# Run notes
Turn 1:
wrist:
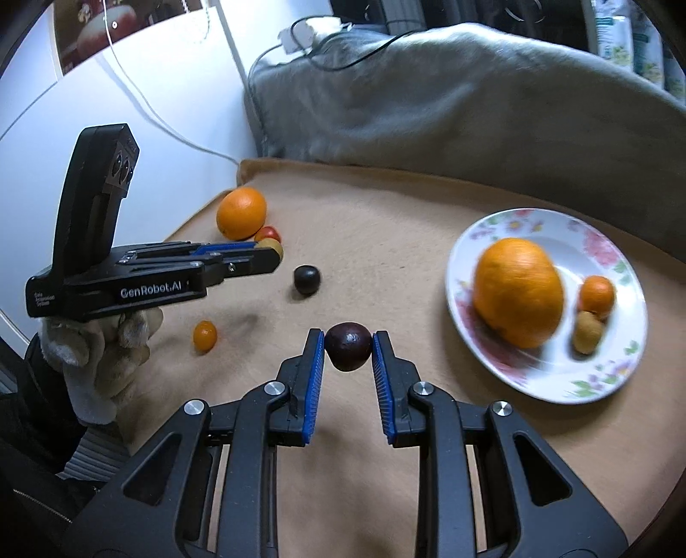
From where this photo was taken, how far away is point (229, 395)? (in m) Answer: 0.182
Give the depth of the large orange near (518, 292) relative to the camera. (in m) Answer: 0.119
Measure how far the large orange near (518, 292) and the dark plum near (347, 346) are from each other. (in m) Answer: 0.094
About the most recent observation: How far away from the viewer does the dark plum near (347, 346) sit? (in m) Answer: 0.115
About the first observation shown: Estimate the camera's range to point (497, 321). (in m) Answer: 0.132
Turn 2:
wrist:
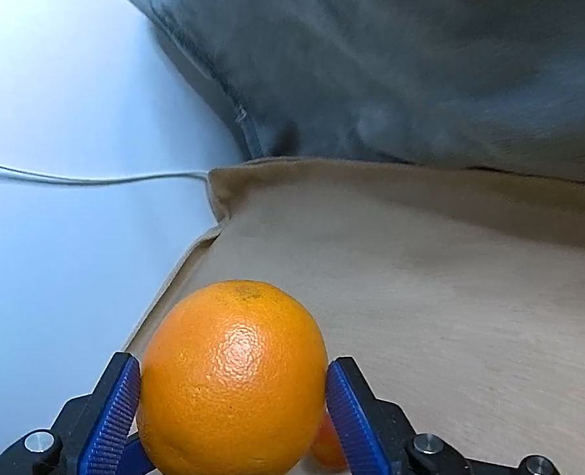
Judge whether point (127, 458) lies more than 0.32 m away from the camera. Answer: Nope.
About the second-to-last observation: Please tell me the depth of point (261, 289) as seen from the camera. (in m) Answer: 0.260
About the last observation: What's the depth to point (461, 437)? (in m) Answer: 0.160
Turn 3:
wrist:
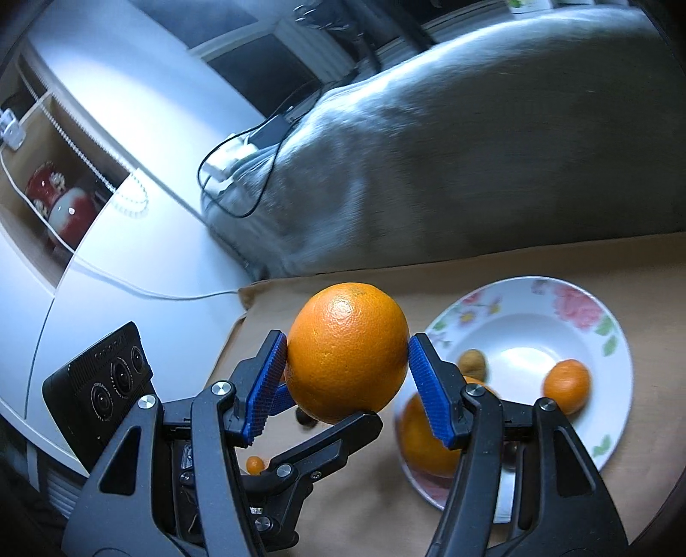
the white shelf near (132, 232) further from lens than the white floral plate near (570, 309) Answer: Yep.
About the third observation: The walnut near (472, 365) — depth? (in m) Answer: 0.171
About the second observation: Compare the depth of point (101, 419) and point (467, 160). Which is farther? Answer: point (467, 160)
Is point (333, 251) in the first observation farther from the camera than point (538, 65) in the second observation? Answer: Yep.
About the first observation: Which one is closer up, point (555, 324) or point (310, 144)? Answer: point (555, 324)
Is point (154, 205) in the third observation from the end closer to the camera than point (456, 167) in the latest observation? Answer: Nope.
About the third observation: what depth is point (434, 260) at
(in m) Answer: 0.254
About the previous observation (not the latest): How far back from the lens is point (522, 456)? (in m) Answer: 0.137
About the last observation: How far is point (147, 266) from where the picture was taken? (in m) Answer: 0.402
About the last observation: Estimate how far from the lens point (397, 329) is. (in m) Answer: 0.115
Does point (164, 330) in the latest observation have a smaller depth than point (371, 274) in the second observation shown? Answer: Nope.
